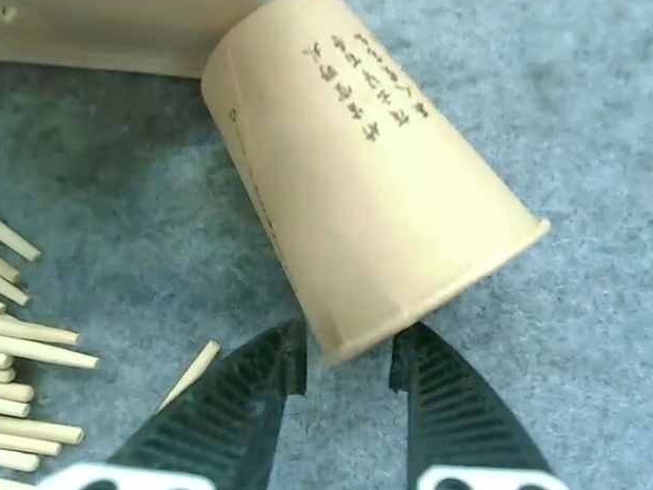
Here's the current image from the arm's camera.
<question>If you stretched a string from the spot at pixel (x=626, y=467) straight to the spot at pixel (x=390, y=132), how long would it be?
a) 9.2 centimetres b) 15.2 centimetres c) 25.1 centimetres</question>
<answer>b) 15.2 centimetres</answer>
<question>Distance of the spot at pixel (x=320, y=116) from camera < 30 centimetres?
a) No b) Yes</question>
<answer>b) Yes</answer>
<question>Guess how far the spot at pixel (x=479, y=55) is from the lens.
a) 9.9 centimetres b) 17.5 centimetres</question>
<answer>b) 17.5 centimetres</answer>
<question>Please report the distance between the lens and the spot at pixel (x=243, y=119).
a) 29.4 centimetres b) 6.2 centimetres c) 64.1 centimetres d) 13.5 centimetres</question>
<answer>d) 13.5 centimetres</answer>
